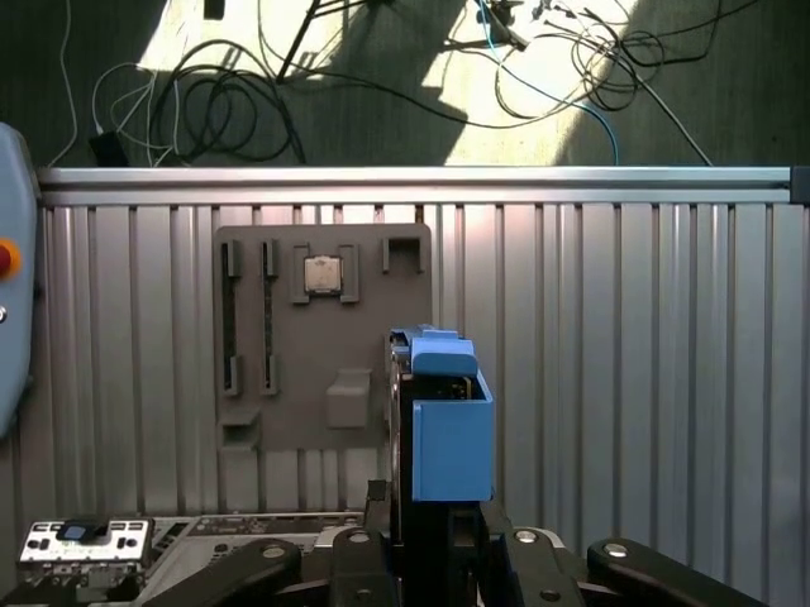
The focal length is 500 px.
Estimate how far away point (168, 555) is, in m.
0.409
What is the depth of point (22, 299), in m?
0.449
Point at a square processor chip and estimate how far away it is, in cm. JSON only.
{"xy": [323, 273], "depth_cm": 47.1}
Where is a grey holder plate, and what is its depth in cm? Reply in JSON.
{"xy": [286, 378], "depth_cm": 48.5}
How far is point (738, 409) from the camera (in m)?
0.510
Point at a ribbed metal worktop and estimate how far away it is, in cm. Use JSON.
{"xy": [634, 378], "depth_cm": 50.5}
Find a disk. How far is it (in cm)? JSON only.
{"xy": [451, 435], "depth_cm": 11.7}
